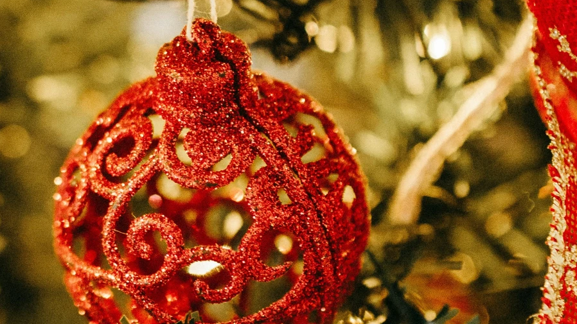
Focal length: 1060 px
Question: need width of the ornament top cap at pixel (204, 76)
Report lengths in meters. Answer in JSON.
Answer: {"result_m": 0.020}

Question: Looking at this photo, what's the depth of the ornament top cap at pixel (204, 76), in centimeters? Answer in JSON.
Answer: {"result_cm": 20.5}

